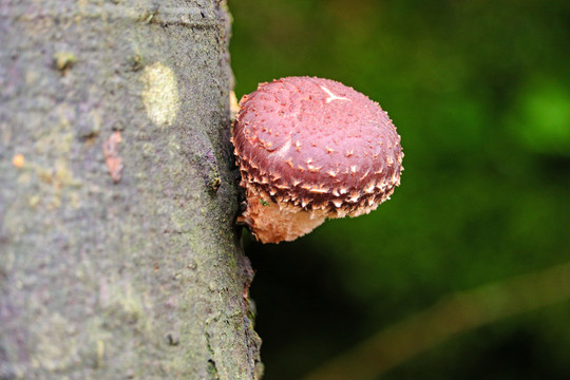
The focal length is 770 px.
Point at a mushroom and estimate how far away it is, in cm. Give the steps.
Location: (312, 155)
Opposite edges: (241, 183), (393, 126)
Size in pixels = √((393 - 241)² + (183 - 126)²) = 162 px
Actual size ≈ 4.7 cm
Depth = focal length × actual size / size in pixels = 770 × 4.7 / 162 = 22.3 cm
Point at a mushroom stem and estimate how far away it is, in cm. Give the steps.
Location: (277, 219)
Opposite edges: (244, 211), (318, 226)
Size in pixels = √((318 - 244)² + (226 - 211)²) = 76 px
Actual size ≈ 2.4 cm
Depth = focal length × actual size / size in pixels = 770 × 2.4 / 76 = 24.3 cm
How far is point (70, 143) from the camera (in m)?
0.18
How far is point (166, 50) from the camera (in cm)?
19.8
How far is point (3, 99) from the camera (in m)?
0.17
